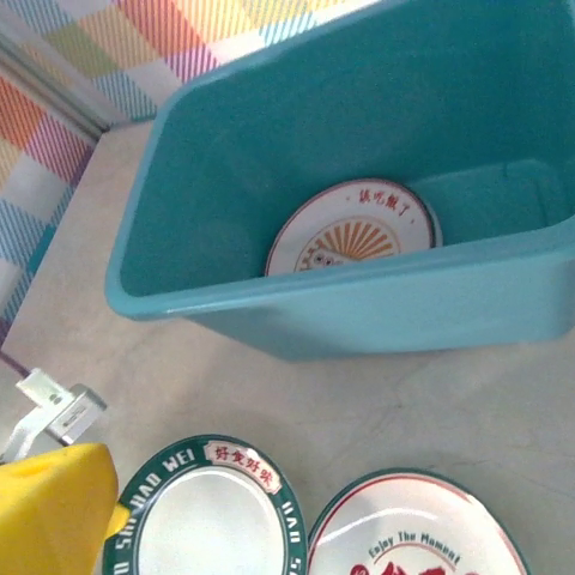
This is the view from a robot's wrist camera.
Is the bin located at (484,104) close enough for the gripper's fingertips, given they can travel 0.19 m at most? nope
Relative to the glossy round plate located at (359,221), is the gripper on the right or the left in this photo? left
Which vertical direction in the image is the glossy round plate located at (359,221) from the bin located at (484,104)? Answer up or down. down
